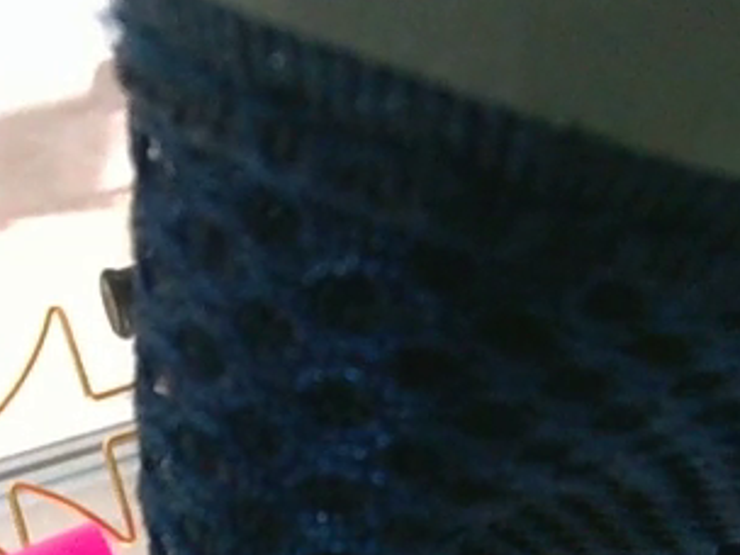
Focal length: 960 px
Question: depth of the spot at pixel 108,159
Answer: approx. 63.1 centimetres

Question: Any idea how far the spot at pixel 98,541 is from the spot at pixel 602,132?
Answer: approx. 50.4 centimetres

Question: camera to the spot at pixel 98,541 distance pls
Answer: approx. 50.3 centimetres

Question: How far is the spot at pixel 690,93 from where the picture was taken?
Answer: approx. 4.6 centimetres

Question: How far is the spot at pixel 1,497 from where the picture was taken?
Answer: approx. 87.8 centimetres

